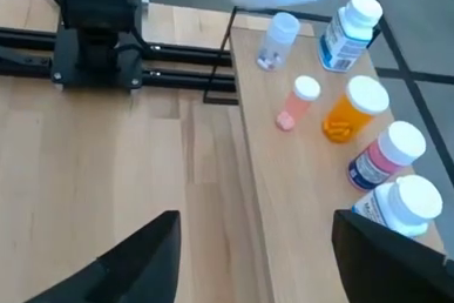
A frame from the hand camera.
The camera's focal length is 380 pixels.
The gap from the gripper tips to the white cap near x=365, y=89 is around 32 cm.
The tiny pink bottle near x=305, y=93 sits 28 cm from the gripper's fingertips.
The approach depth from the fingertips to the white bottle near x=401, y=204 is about 18 cm.
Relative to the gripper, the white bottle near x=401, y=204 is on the right.
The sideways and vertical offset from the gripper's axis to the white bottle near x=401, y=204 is 13 cm to the right and 8 cm down.
